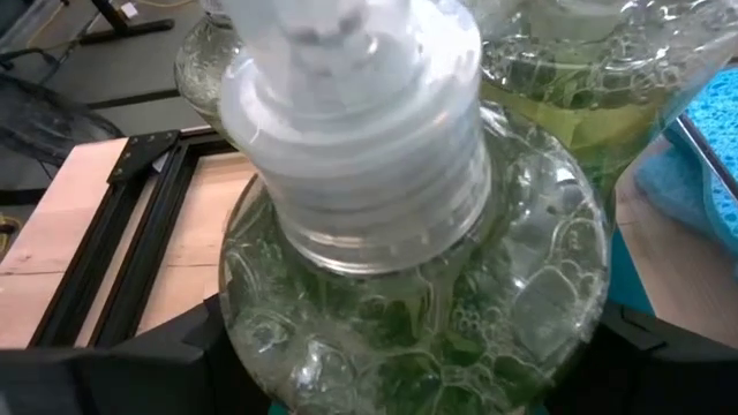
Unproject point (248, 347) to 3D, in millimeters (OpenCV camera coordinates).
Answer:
(-21, 24, 65)

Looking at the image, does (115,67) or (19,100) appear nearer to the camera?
(19,100)

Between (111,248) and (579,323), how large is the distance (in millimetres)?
381

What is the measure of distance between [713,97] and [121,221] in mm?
465

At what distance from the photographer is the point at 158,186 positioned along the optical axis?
1.147ft

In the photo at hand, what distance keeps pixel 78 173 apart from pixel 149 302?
22.0 centimetres

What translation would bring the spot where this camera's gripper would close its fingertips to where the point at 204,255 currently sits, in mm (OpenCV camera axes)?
(-151, 19, 205)

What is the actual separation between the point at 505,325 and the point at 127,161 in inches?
16.27

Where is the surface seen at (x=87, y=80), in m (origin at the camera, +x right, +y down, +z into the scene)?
(-1.904, -0.873, 2.473)

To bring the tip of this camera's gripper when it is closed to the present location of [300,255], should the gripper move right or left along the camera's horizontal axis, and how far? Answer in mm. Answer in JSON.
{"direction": "left", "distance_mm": 23}

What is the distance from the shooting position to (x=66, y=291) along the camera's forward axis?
310mm

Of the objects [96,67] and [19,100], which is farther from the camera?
[96,67]

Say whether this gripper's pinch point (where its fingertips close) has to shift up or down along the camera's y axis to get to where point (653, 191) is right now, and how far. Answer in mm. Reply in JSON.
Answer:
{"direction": "up", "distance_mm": 32}

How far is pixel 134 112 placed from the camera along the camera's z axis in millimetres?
2162

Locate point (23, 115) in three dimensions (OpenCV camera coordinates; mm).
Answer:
(-1369, -372, 1455)

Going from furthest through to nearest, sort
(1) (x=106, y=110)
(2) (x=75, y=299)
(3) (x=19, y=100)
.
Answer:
(1) (x=106, y=110)
(3) (x=19, y=100)
(2) (x=75, y=299)

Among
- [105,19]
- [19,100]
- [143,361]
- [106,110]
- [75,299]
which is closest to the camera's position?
[143,361]

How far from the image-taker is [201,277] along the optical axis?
30.4 cm

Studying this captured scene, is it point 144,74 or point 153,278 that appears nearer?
point 153,278

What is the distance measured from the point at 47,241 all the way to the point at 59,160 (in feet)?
4.544

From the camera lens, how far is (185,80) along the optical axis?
0.102 meters

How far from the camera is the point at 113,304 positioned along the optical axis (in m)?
0.299

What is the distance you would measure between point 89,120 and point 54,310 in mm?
1776

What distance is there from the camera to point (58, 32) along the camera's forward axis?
9.477ft

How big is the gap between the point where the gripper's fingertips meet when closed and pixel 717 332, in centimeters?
21.3

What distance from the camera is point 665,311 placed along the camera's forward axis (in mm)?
218

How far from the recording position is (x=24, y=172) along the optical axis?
1.877m
